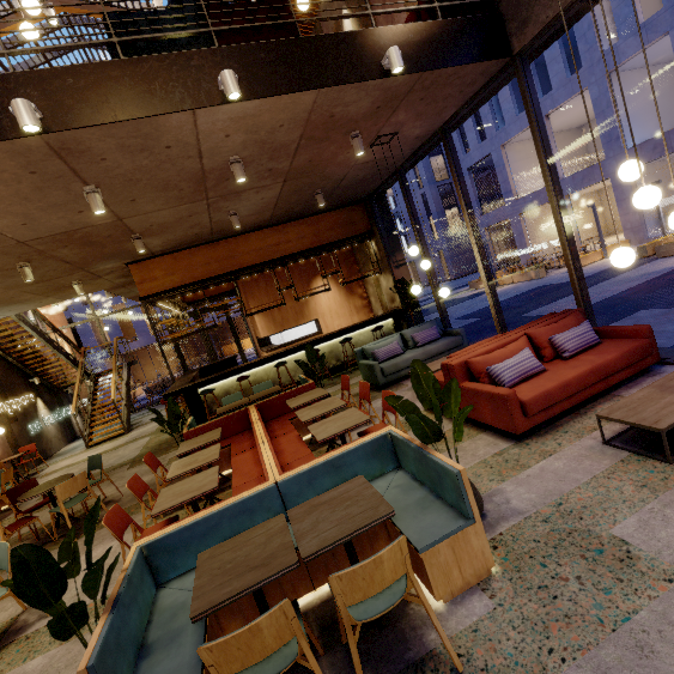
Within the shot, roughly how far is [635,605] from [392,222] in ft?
34.3

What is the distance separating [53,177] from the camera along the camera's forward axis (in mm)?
4733

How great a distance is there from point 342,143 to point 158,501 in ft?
19.4

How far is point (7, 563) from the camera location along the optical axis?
12.9 ft

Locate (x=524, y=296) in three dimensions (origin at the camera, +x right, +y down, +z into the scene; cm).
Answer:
(811, -176, 1623)

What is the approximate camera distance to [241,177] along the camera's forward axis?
18.8ft

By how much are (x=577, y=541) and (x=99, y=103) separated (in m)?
5.80

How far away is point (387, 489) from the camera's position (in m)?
3.37

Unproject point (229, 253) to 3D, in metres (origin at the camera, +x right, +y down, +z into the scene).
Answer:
(-2.89, -2.27, 10.45)

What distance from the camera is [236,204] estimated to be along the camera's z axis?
7937mm

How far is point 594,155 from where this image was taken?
2884cm

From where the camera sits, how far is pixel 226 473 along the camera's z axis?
6.35 metres

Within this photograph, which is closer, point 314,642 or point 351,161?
point 314,642

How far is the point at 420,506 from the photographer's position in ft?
9.65

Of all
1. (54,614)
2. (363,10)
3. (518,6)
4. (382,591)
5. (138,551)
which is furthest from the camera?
(363,10)

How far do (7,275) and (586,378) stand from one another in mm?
10170

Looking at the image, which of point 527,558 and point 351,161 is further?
point 351,161

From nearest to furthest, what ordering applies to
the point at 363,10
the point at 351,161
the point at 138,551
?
1. the point at 138,551
2. the point at 351,161
3. the point at 363,10

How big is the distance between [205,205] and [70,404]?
13.9 m

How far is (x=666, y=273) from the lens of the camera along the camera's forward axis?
38.0 feet

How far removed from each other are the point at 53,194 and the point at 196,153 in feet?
6.32

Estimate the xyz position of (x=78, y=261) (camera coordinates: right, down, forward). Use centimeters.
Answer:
(-551, -162, 836)

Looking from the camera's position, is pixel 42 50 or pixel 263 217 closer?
pixel 42 50
